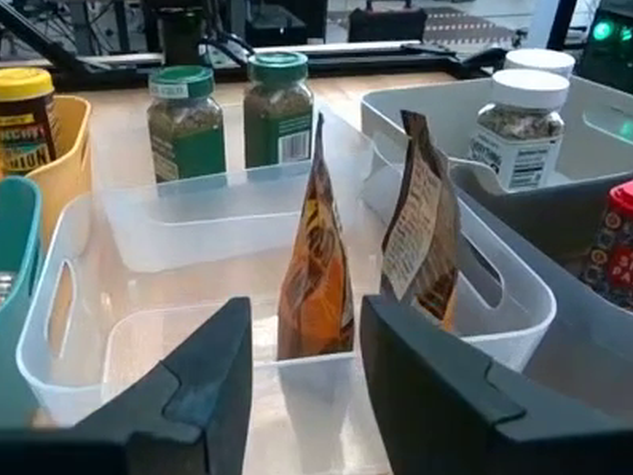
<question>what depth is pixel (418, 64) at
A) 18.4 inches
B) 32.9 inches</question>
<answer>B</answer>
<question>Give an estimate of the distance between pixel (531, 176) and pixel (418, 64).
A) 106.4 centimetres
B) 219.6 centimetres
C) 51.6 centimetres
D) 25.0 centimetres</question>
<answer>C</answer>
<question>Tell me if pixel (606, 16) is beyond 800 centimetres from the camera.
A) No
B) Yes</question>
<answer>A</answer>
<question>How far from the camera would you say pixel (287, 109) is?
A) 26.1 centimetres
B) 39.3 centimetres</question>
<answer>B</answer>
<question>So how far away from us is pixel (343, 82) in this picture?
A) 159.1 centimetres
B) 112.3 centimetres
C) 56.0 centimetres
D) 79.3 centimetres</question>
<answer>D</answer>
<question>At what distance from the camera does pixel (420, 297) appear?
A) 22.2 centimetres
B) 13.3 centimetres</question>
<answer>A</answer>
